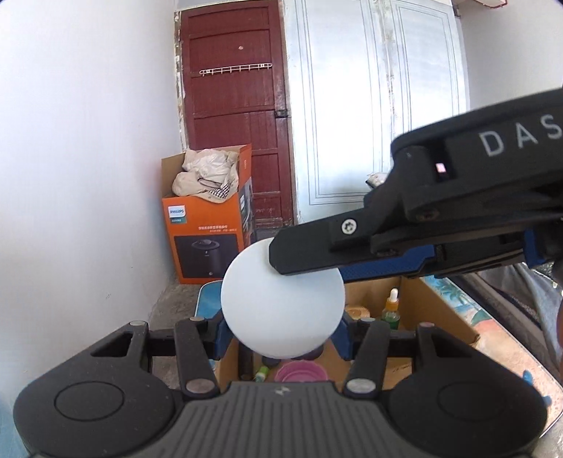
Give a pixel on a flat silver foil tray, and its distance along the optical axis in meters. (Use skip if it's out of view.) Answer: skip
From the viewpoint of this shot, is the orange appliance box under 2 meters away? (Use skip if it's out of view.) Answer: Yes.
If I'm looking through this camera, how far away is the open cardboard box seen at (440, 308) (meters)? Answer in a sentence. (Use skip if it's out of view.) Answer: The distance between the camera and the open cardboard box seen at (440, 308) comes out to 0.34 meters.
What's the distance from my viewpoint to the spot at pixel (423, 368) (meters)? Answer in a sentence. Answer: From the lens, the spot at pixel (423, 368) is about 0.06 meters away.
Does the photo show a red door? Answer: Yes.
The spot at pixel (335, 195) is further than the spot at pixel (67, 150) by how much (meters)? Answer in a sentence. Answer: The distance from the camera to the spot at pixel (335, 195) exceeds that to the spot at pixel (67, 150) by 1.51 meters.
